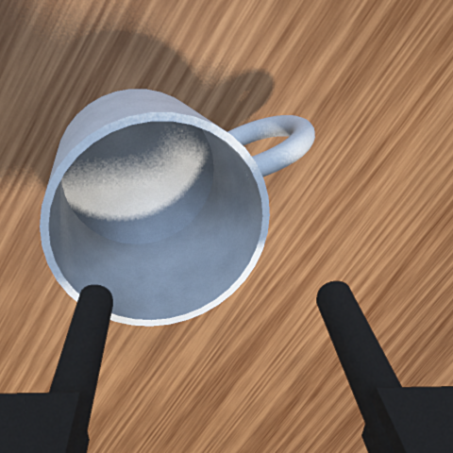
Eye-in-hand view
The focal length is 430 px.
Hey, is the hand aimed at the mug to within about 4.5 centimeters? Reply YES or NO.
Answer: YES
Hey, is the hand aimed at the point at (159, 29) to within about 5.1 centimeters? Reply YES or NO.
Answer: NO
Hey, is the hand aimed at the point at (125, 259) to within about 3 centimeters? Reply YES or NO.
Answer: NO
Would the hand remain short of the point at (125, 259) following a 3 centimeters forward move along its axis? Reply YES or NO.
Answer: YES
